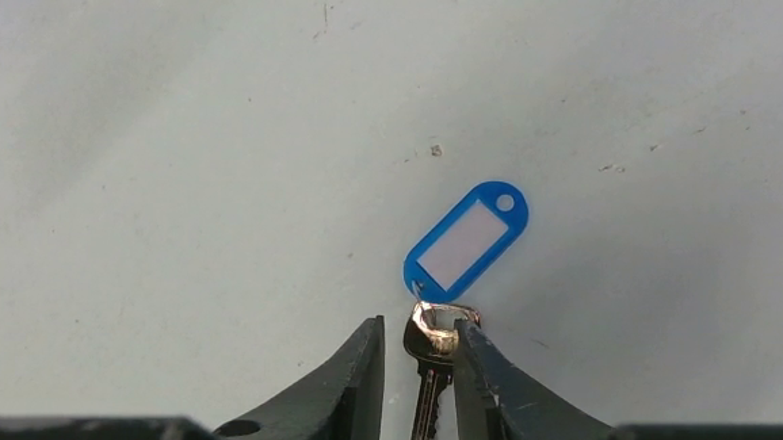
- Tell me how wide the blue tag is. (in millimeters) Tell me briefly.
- That'd be about 21 mm.
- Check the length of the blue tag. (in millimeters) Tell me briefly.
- Roughly 48 mm.
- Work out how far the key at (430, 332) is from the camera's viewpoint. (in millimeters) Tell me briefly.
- The camera is 172 mm from the key at (430, 332).
